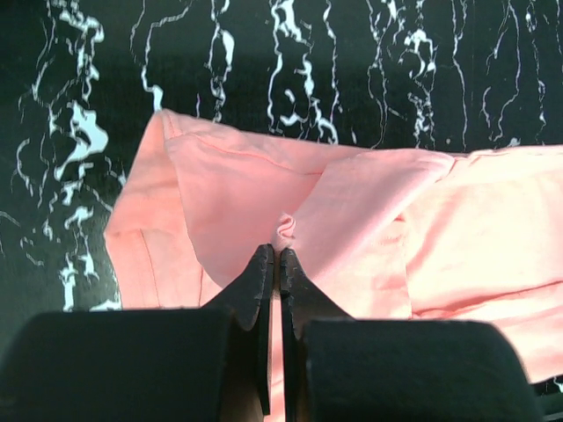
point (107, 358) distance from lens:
31 mm
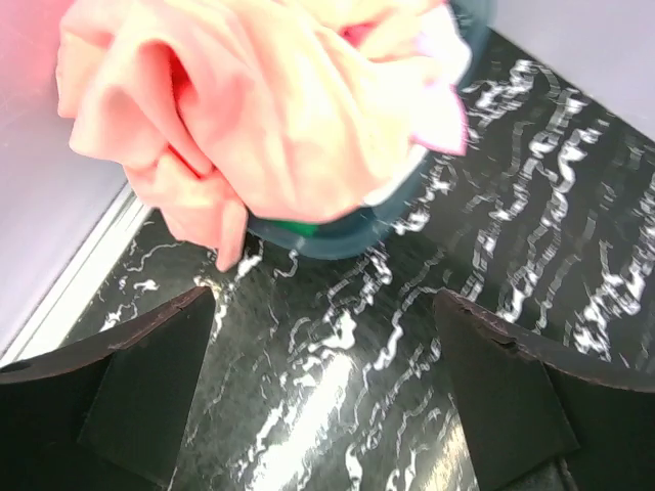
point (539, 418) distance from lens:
77 mm
